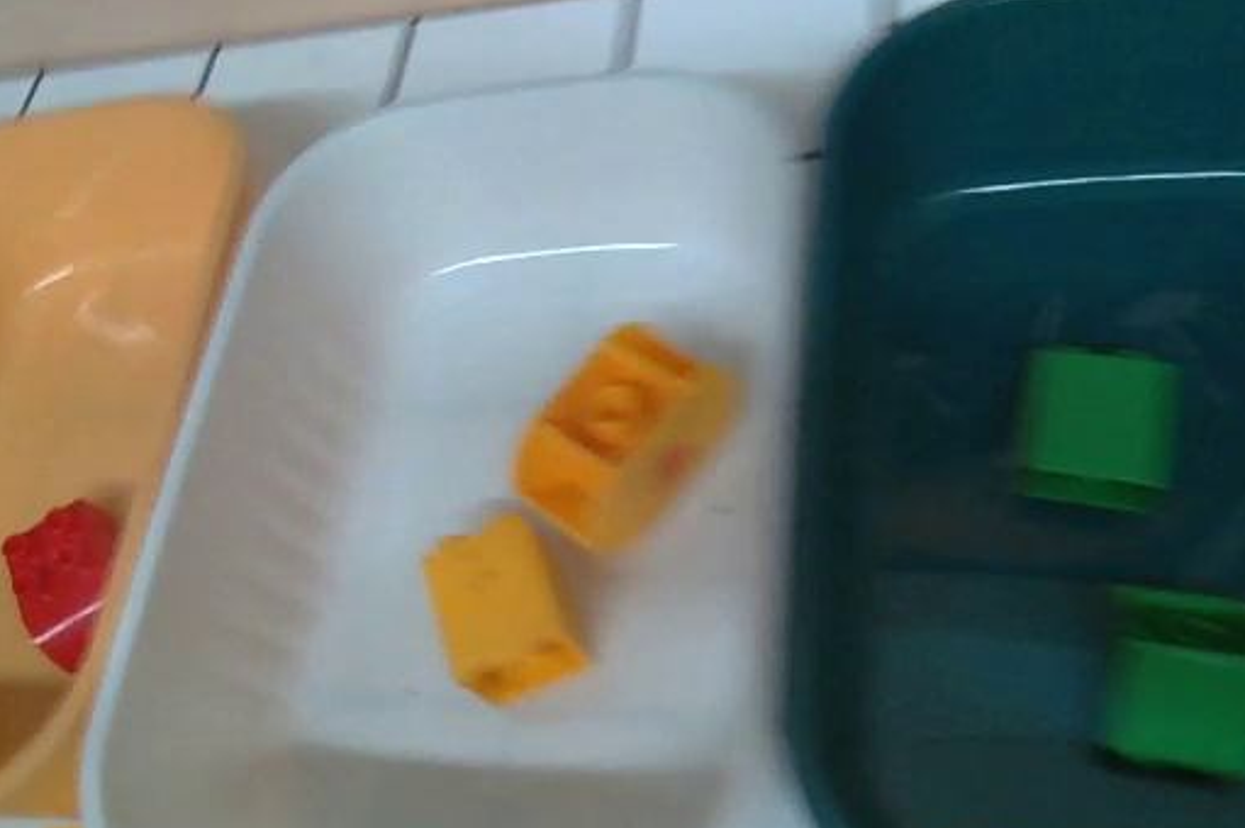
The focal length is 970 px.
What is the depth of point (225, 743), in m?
0.263
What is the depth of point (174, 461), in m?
0.257
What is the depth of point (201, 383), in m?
0.266
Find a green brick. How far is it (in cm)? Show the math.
Location: (1095, 420)
Edges: (1090, 504), (1103, 354)
Apparent size = sqrt((1103 - 1090)**2 + (504 - 354)**2) = 151 px
Real size ~ 4.1 cm
Depth = focal length * real size / apparent size = 970 * 4.1 / 151 = 26.3 cm
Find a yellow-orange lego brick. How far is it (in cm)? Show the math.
Location: (615, 449)
Edges: (553, 523), (687, 356)
Apparent size = sqrt((687 - 553)**2 + (523 - 356)**2) = 214 px
Real size ~ 5.9 cm
Depth = focal length * real size / apparent size = 970 * 5.9 / 214 = 26.7 cm
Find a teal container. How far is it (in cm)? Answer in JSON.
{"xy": [1160, 164], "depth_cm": 28.7}
